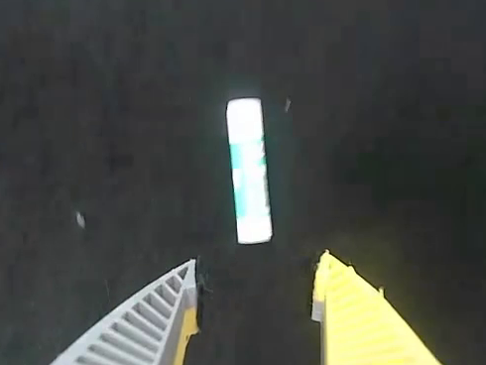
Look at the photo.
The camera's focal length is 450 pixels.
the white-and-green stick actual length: 3in.
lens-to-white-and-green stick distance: 10in.
